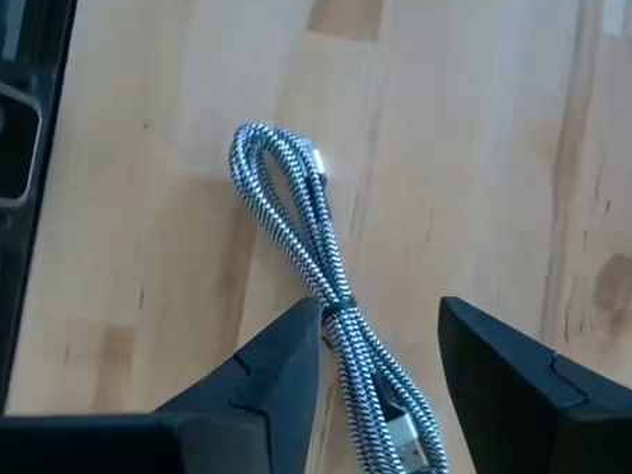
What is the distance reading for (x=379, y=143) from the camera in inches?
7.59

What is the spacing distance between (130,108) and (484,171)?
15.6 cm

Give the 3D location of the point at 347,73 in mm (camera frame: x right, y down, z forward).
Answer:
(14, -71, 195)

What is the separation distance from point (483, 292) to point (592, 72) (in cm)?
10.7

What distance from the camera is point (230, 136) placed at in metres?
0.197

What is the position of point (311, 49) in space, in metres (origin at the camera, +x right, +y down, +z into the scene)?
(-0.002, -0.081, 0.196)

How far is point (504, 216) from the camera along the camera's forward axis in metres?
0.188

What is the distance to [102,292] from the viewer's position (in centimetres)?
20.0

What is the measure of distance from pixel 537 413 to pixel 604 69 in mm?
185

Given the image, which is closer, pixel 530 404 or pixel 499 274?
pixel 530 404

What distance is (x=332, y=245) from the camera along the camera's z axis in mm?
183

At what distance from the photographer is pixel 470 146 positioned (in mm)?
190

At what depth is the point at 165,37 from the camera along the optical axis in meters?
0.201

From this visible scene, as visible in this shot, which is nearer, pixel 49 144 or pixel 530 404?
pixel 530 404

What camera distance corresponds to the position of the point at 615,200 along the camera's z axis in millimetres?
185

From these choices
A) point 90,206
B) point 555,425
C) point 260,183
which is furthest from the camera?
point 90,206

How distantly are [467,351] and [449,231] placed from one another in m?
0.111
